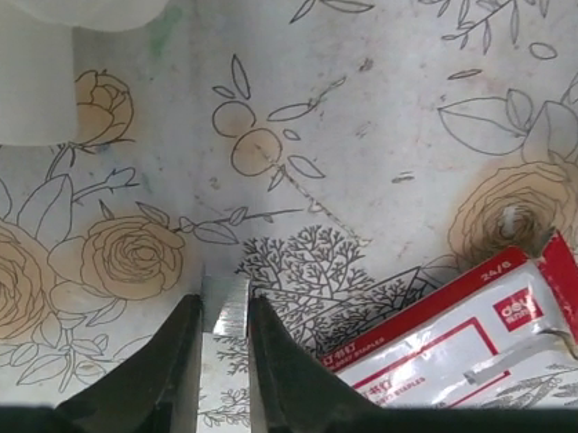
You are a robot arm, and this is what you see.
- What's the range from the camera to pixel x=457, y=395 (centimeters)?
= 15.7
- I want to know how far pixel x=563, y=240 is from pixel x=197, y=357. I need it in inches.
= 4.0
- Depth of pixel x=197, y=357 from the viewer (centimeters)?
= 12.9
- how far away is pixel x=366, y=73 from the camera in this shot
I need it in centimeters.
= 12.7
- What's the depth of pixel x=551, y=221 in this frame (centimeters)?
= 15.6
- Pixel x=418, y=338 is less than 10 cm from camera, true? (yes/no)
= No.
